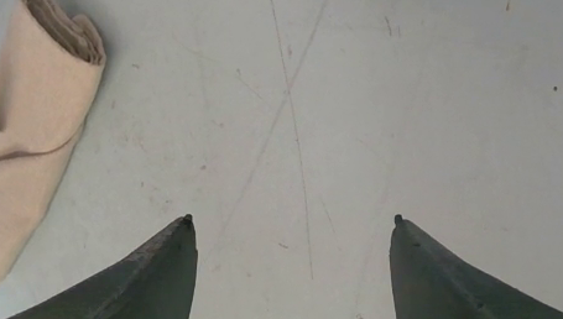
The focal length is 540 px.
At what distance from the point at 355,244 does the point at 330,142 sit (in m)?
0.060

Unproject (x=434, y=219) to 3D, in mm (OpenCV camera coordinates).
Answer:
(81, 32, 279)

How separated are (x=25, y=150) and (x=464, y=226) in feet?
1.115

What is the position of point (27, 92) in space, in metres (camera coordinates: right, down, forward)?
(-0.193, -0.051, 0.412)

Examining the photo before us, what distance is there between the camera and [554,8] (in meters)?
0.236

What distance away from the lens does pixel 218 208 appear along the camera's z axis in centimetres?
35.8

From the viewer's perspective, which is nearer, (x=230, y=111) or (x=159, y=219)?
(x=230, y=111)

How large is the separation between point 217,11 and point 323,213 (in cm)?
14.2

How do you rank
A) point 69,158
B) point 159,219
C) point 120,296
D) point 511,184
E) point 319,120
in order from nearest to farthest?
point 120,296 → point 511,184 → point 319,120 → point 159,219 → point 69,158

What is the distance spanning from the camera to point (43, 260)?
472 mm

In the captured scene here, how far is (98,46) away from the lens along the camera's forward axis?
15.19 inches

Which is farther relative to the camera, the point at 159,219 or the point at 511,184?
the point at 159,219

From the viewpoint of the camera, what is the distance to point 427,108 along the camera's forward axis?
0.274 metres

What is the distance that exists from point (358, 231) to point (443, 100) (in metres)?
0.088

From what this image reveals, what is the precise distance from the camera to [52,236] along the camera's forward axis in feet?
1.514

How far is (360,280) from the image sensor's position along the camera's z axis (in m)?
0.308

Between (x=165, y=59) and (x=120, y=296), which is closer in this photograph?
(x=120, y=296)

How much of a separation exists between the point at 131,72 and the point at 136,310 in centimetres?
31.5

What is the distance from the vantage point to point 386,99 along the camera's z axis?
285 mm

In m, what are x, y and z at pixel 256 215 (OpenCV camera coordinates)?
(-0.015, 0.036, 0.342)

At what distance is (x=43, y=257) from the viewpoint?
472 millimetres

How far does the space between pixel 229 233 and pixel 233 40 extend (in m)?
0.125

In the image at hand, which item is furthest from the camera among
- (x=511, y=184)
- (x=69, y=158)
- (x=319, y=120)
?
(x=69, y=158)
